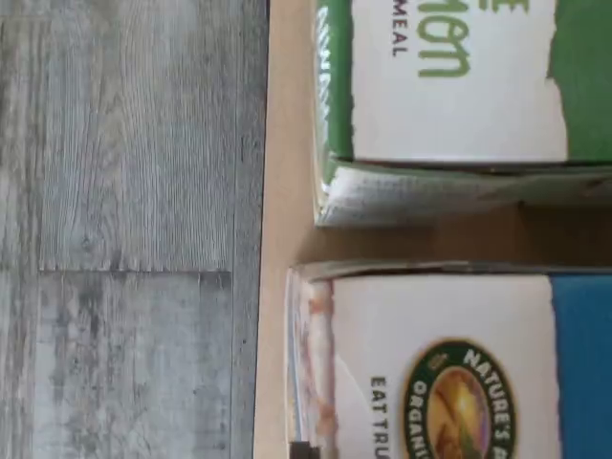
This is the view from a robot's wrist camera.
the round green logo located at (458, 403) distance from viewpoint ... 107 mm
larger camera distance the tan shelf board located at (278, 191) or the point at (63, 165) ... the point at (63, 165)
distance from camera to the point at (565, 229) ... 312 mm
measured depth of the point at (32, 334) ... 393 mm
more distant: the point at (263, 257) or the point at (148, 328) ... the point at (148, 328)
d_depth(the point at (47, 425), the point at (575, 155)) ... 278 mm
